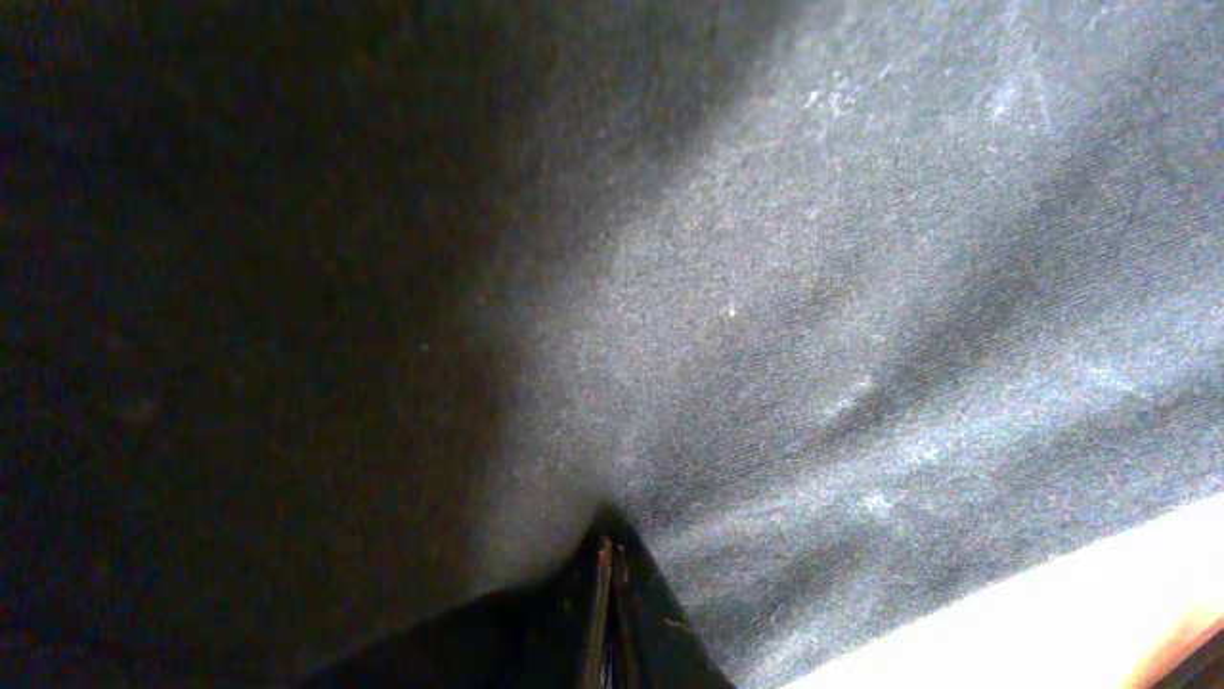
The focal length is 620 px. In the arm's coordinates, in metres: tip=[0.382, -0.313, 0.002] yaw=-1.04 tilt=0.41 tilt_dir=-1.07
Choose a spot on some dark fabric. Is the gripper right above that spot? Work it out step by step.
Dark fabric: pixel (746, 268)
Going straight down, the gripper lands at: (587, 526)
Offset right in the image ≈ 0.026 m
Offset up in the image ≈ 0.042 m
Image right, in the arm's axes = (cos(yaw), sin(yaw)) = (cos(-1.04), sin(-1.04)) = (0.506, -0.862)
Image up, in the arm's axes = (-sin(yaw), cos(yaw)) = (0.862, 0.506)
Move = offset right × image right + offset up × image up = 0.026 × (0.506, -0.862) + 0.042 × (0.862, 0.506) = (0.049, -0.001) m
Target = tip + move = (0.382, -0.313) + (0.049, -0.001) = (0.431, -0.314) m
Distance to move = √(0.049² + (-0.001)²) = 0.049 m
Lined up (within 0.02 m)? 0.049 ≥ 0.02, so no
